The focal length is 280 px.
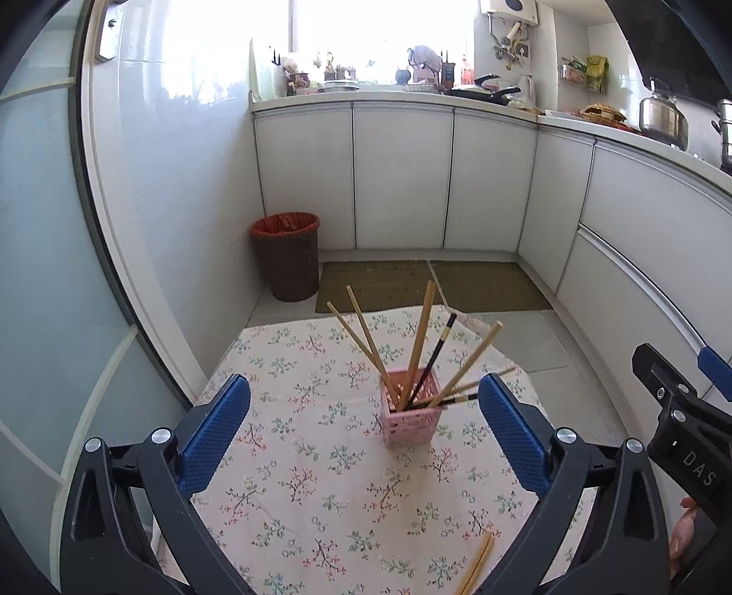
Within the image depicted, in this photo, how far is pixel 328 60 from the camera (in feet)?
3.869

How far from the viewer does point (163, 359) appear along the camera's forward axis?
0.360 meters

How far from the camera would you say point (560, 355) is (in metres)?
0.822

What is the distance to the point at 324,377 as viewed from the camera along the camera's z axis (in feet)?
1.574

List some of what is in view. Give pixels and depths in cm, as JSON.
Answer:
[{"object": "small pink lattice holder", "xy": [412, 423], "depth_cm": 33.4}, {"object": "red liner", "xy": [285, 224], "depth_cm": 110.8}, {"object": "floral tablecloth", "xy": [320, 480], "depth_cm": 32.9}]

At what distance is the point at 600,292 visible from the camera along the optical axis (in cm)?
68.9

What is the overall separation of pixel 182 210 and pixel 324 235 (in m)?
0.726

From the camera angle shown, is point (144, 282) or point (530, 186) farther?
point (530, 186)

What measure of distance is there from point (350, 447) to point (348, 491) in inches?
2.81

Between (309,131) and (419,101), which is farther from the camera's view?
(309,131)

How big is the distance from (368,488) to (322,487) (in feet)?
0.204

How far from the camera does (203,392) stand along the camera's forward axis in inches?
17.55

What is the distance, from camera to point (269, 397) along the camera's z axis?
0.445m

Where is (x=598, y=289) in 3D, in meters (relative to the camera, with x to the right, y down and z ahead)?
(0.770, -0.031, 0.702)

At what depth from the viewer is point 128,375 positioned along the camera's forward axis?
29.1 centimetres

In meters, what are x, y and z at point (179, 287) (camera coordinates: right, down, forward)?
(-0.450, -0.028, 0.573)

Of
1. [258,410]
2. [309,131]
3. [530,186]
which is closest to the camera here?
[258,410]

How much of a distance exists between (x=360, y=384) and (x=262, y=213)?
94.3 centimetres
